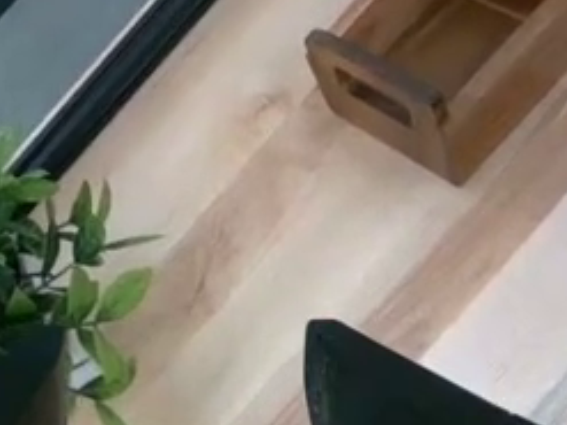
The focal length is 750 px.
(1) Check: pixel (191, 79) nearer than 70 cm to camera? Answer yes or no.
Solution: yes
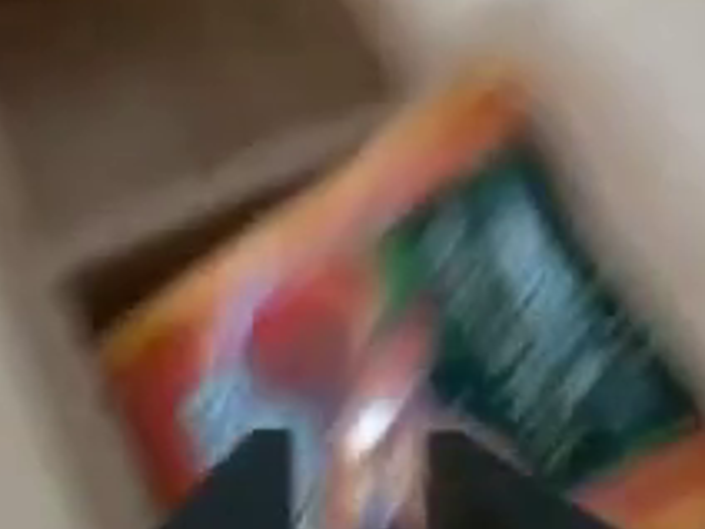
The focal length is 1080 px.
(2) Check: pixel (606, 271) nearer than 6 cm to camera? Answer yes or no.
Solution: no
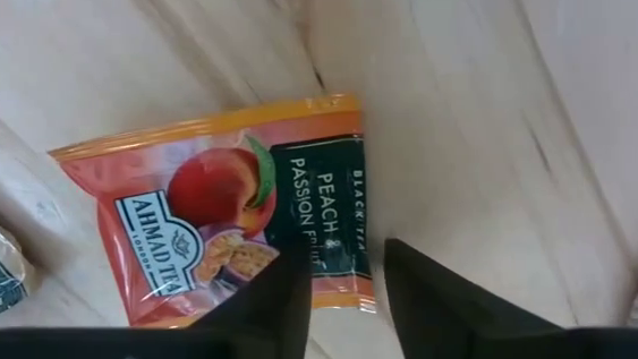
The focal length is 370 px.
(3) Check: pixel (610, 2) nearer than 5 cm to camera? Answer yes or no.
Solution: no
